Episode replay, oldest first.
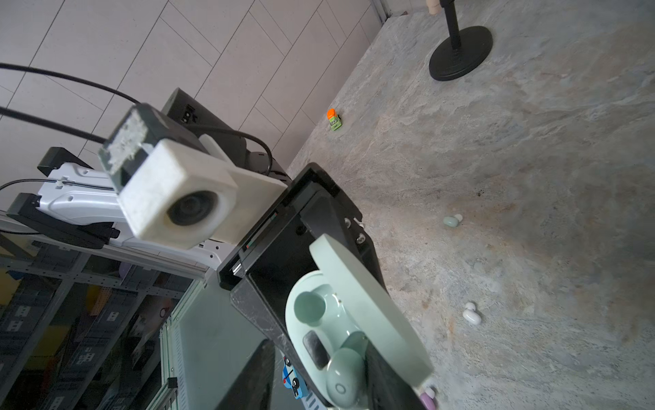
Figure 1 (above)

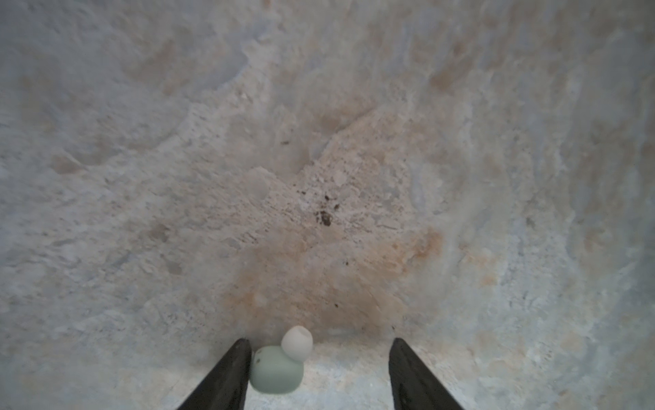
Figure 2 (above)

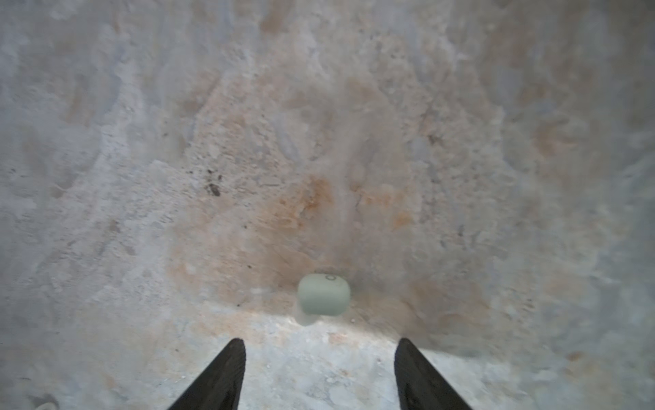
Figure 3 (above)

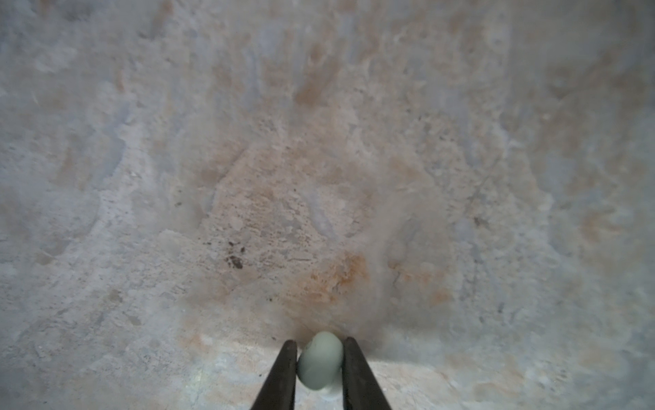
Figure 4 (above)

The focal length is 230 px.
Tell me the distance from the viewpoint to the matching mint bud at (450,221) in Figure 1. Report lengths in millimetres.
Its depth is about 372 mm.
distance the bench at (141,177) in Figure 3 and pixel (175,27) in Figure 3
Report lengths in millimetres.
Roughly 60 mm in a straight line.
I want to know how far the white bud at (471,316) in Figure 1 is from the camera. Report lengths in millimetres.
Approximately 310 mm.
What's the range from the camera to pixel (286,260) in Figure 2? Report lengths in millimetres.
I'd estimate 91 mm.
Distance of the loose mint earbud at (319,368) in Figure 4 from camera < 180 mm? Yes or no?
Yes.
